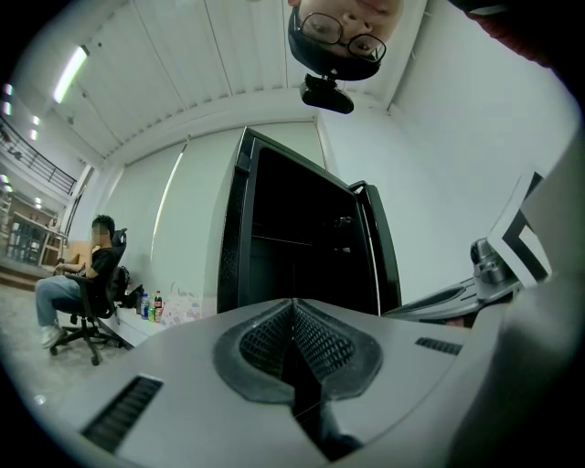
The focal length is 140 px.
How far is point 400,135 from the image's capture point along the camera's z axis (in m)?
1.055

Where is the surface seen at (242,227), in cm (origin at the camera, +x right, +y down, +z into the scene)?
(-5.7, -0.6, 15.9)

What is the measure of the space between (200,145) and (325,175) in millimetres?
1973

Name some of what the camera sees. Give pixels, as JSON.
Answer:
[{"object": "office chair", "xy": [111, 284]}]

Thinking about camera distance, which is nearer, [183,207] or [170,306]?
[170,306]

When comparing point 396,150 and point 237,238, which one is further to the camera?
point 396,150

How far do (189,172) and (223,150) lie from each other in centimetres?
47.4

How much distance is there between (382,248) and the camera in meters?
0.332

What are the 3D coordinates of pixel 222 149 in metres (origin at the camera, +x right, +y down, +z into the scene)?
(-0.797, -0.972, 1.374)

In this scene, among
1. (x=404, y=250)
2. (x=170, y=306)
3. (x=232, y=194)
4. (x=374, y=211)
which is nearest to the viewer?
(x=232, y=194)

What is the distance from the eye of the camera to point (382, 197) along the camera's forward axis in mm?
867

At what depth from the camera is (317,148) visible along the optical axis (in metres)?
1.292

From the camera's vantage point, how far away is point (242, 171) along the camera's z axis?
0.661 ft

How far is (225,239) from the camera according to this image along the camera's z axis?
0.465ft

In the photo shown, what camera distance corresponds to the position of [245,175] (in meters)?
0.202

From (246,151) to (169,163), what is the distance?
2.153m

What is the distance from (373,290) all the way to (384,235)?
0.155m

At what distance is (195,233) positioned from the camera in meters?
1.122
